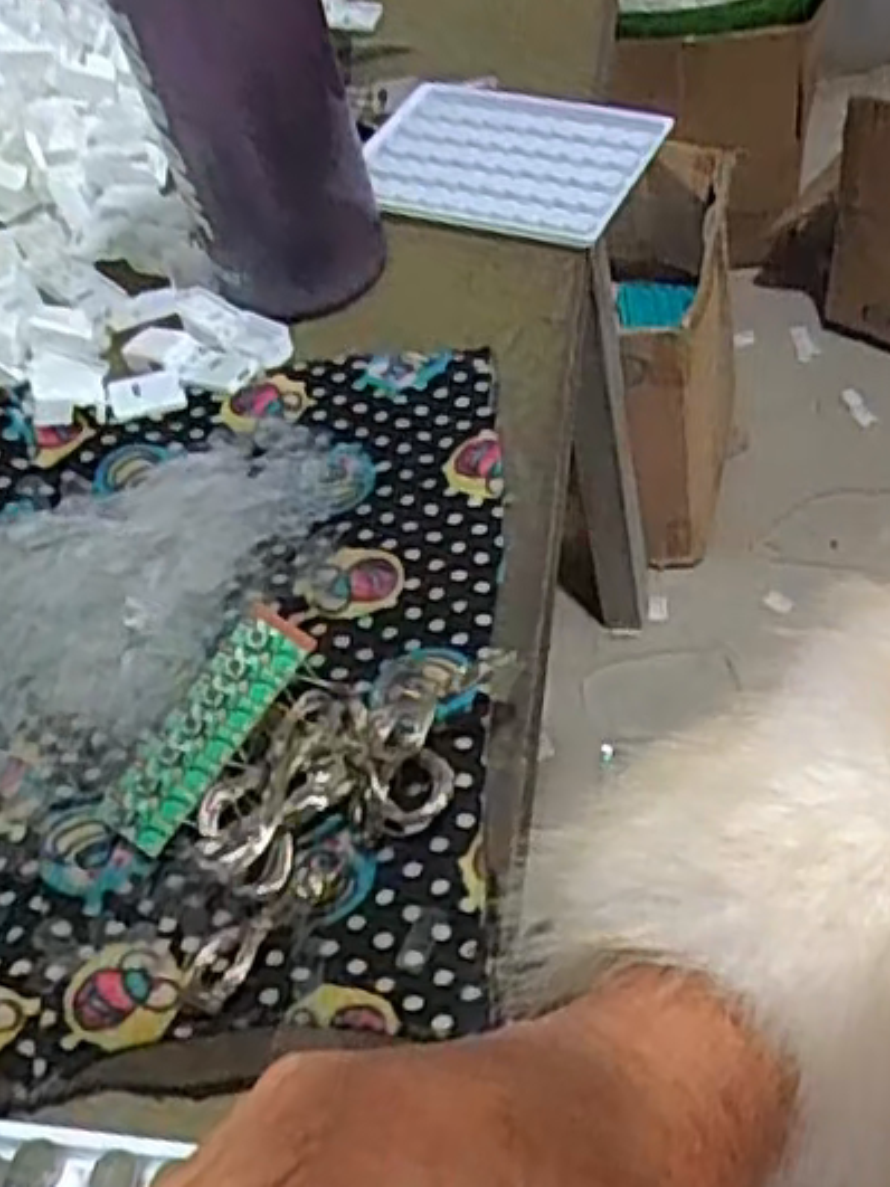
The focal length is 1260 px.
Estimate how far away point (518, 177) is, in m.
0.574
